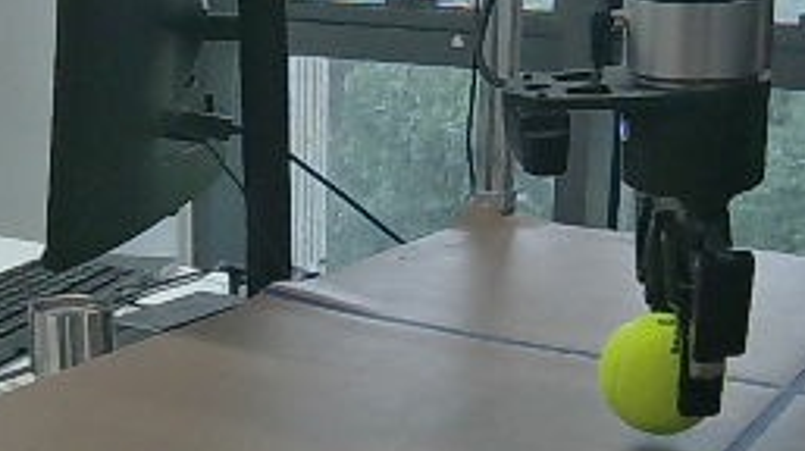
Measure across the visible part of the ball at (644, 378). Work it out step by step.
Physical span ≈ 6.3 cm
Opposite edges: (631, 319), (657, 432)
Span in pixels = √((657 - 631)² + (432 - 319)²) = 116 px
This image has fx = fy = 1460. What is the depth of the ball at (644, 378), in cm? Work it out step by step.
Distance from the camera = focal length · physical span / span in pixels = 1460 · 6.3 / 116 = 79.3 cm
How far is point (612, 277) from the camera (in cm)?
119.3
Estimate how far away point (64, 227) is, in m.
1.014
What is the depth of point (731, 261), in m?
0.687
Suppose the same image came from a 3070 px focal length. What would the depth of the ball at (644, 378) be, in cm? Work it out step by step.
Distance from the camera = focal length · physical span / span in pixels = 3070 · 6.3 / 116 = 166.7 cm
